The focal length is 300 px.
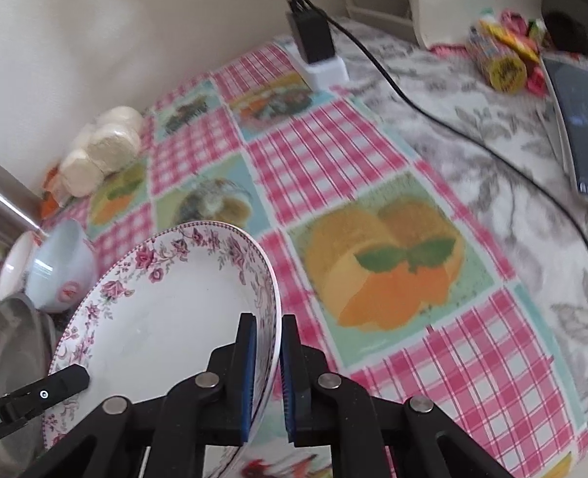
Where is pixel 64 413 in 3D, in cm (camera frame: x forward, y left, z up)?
(12.6, 14.5, -11.5)

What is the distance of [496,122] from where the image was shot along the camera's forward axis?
0.23 m

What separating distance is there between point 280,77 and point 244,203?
0.23 m

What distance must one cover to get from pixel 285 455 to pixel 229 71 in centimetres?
53.0

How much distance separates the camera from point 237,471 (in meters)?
0.15

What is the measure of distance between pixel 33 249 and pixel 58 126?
36.9 cm

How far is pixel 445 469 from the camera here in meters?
0.04

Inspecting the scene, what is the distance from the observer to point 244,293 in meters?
0.15

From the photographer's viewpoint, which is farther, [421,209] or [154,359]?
[421,209]

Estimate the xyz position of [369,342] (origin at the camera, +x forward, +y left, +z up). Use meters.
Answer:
(0.175, -0.048, -0.064)

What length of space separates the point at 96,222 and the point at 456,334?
1.385 feet

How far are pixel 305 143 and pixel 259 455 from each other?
0.884 feet

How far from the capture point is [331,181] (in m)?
0.25

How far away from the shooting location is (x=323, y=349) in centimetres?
18.1

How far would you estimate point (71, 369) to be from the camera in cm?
14.4

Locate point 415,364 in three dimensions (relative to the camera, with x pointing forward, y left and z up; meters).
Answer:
(0.158, -0.074, -0.074)

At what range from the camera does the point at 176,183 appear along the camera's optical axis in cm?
32.2

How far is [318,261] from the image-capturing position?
0.710 ft

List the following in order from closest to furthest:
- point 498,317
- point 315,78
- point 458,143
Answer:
point 498,317 < point 458,143 < point 315,78

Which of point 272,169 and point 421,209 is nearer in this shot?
point 421,209

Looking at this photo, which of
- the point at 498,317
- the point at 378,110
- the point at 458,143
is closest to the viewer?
the point at 498,317

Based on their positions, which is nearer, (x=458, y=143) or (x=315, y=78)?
(x=458, y=143)

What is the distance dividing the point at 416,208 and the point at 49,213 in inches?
21.71
